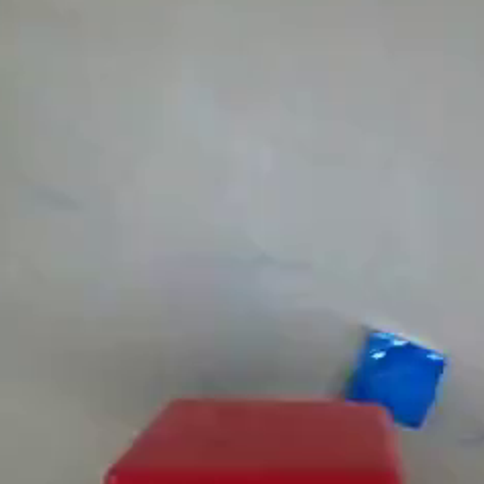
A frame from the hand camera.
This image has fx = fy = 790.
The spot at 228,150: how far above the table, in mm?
0 millimetres.
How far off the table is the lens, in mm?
340 millimetres.
